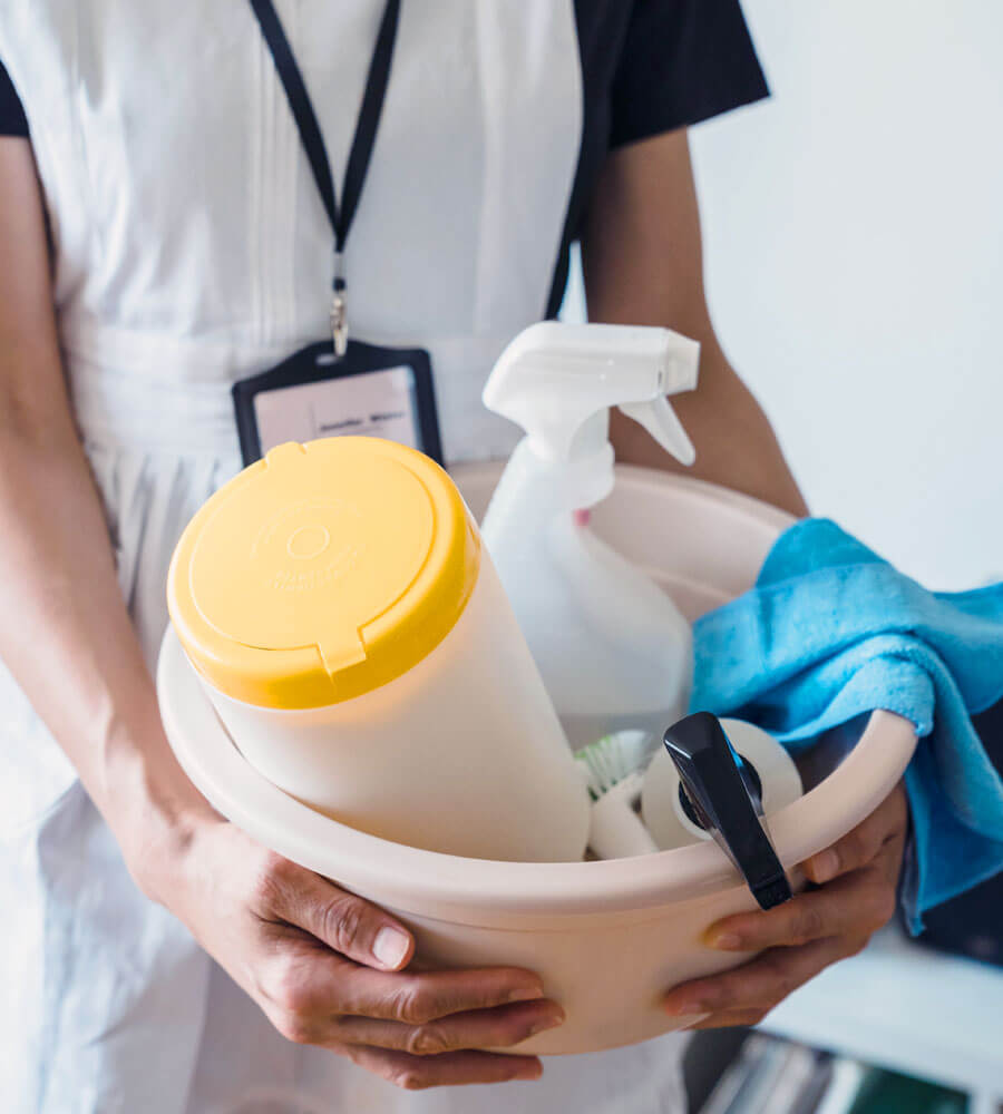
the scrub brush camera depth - 66 cm
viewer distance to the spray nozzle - 64 cm
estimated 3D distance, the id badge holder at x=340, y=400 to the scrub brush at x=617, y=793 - 25 cm
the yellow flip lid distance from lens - 57 cm
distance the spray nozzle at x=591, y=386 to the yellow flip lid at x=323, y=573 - 15 cm
